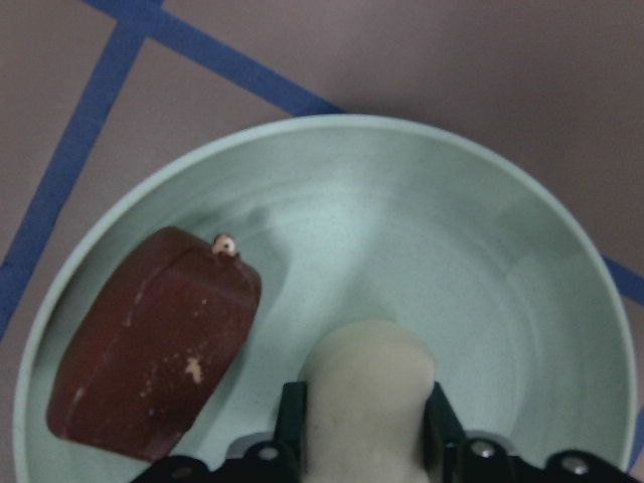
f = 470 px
What's the as-the-crow-flies distance from the pale cream bun at column 371, row 386 to the spot at pixel column 300, row 454? (Use none if it's out of view.)
Answer:
Approximately 27 mm
At which pixel can you see a dark reddish-brown bun, and how far away, in millimetres? (Use none if it's out of view.)
Answer:
column 152, row 363, 118 mm
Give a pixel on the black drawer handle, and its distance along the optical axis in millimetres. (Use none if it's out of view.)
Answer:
none
